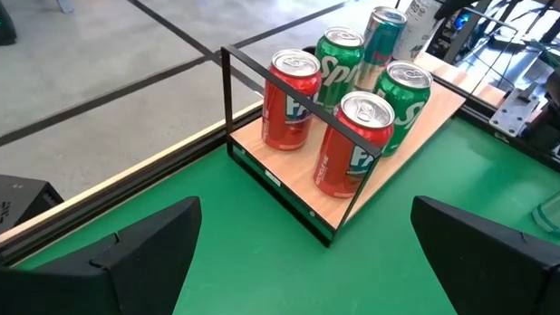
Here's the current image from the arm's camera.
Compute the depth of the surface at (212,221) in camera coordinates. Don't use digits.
thirty-nine centimetres
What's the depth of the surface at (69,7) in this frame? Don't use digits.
two hundred forty-four centimetres
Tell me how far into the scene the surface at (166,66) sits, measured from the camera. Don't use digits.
two hundred ten centimetres
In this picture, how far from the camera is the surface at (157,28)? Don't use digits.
two hundred forty-seven centimetres
